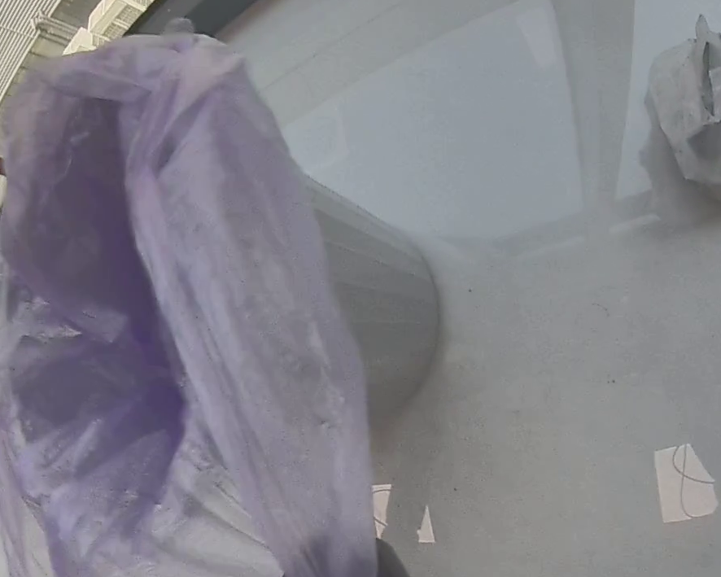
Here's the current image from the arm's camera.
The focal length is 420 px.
Q1. What distance is the surface at (x=685, y=491) from the camera at?
(1) 153mm
(2) 222mm
A1. 2

Q2. distance from camera to the surface at (x=463, y=546)?
(1) 432mm
(2) 636mm
(3) 935mm
(4) 294mm
A2. 4

Q3. So how far away from us is the surface at (x=561, y=538) in this picture?
(1) 128mm
(2) 519mm
(3) 64mm
(4) 258mm
A3. 4

